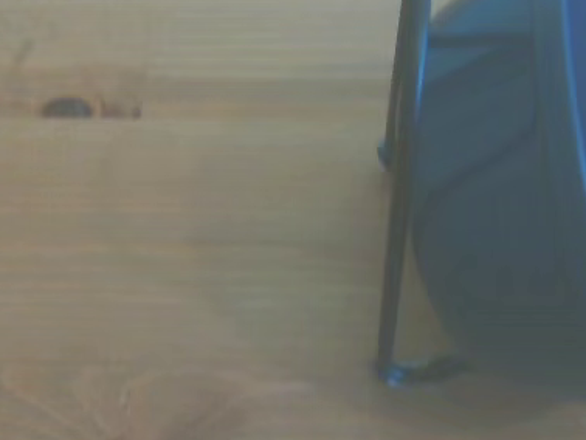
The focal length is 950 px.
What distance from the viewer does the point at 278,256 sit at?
0.32 meters

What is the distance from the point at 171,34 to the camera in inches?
14.13

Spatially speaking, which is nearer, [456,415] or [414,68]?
[414,68]

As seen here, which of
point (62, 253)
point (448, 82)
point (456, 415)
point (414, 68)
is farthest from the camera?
point (62, 253)

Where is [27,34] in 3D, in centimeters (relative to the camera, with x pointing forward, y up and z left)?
(36.2, 6.9, 9.9)

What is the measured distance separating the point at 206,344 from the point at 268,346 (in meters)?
0.02

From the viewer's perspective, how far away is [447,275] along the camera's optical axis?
0.744 ft

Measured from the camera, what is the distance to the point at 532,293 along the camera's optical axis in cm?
21.2

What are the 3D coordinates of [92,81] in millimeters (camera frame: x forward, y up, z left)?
(352, 51, 73)

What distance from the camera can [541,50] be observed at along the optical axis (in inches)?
8.09

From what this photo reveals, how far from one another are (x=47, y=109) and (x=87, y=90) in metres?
0.02

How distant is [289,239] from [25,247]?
9.0 centimetres

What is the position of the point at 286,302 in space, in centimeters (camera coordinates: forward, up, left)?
(31.2, -2.7, 0.2)

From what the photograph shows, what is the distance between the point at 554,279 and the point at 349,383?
0.354 ft

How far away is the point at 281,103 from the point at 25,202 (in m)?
0.10

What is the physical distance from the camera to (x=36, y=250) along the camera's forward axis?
1.065 feet

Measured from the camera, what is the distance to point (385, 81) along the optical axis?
0.35 metres

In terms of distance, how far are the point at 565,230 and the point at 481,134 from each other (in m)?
0.03

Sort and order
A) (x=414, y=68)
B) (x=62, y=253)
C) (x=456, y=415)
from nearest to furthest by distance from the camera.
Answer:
1. (x=414, y=68)
2. (x=456, y=415)
3. (x=62, y=253)

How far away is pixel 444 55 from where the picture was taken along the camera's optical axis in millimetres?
228

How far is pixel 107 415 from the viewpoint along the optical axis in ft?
0.98

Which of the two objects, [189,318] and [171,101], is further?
[171,101]

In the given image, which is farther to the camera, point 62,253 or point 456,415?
point 62,253
